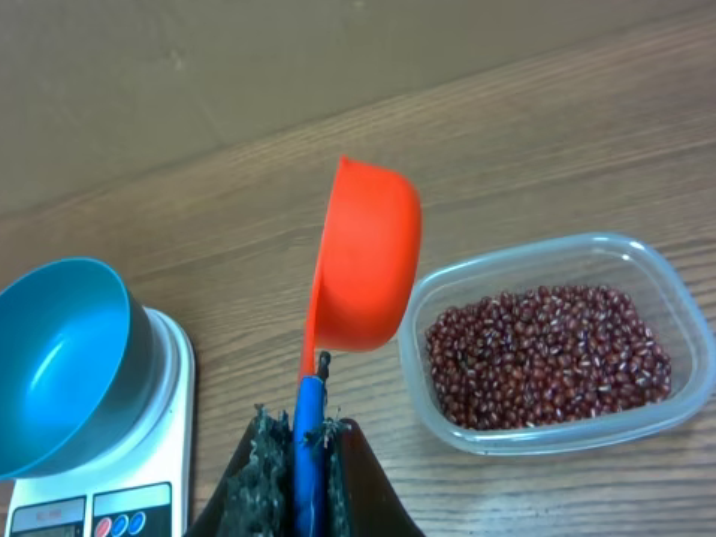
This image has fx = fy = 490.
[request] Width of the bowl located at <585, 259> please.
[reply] 15.8 centimetres
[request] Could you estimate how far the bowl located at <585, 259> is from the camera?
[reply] 30.3 centimetres
